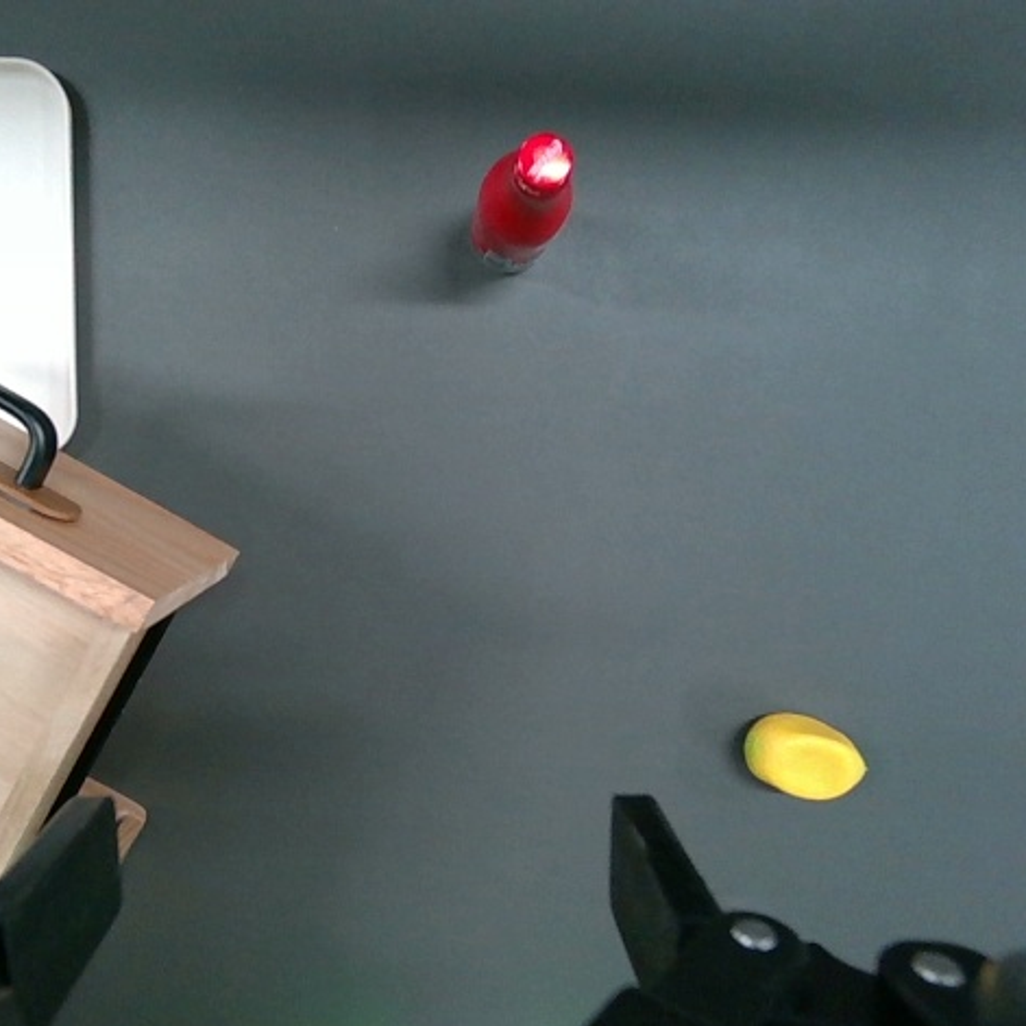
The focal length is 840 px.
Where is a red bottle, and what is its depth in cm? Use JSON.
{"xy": [526, 190], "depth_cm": 41.7}
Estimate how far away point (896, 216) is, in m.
0.580
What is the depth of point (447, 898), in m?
0.658
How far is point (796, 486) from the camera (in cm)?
60.8
